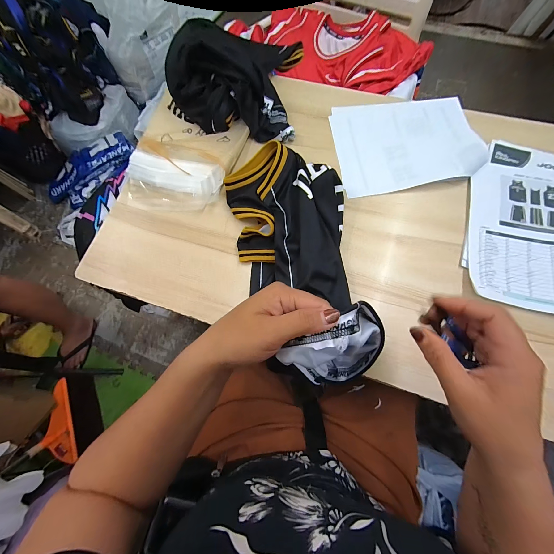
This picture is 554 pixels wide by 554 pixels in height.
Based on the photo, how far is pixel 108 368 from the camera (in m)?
1.00

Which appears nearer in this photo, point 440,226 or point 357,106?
point 440,226

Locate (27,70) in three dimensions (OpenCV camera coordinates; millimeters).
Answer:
(-1149, -950, 1087)

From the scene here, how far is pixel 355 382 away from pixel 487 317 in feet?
1.12

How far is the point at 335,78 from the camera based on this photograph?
71.6cm

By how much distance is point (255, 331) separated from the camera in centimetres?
18.2

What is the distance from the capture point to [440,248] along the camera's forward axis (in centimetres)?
42.7

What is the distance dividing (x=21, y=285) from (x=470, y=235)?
1224mm

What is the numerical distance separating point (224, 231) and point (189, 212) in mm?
86

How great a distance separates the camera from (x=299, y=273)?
0.39m

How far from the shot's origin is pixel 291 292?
202 millimetres

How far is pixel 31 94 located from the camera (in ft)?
3.69

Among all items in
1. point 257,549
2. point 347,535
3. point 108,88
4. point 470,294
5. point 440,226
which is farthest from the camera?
point 108,88

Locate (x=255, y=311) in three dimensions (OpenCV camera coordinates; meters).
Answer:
(-0.017, 0.028, 0.189)

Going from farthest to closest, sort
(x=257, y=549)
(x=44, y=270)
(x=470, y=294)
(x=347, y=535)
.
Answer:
(x=44, y=270) > (x=470, y=294) > (x=347, y=535) > (x=257, y=549)

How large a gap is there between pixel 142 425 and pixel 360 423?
353mm

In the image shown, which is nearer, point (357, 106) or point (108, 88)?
point (357, 106)

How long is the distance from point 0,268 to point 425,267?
1.81 meters

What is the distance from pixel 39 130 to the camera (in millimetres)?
1204

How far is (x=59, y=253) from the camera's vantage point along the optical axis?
122.3 centimetres

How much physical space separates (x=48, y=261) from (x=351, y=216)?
1.49 metres

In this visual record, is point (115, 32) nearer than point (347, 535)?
No

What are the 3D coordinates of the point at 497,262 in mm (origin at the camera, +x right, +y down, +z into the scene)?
(374, -25, 401)
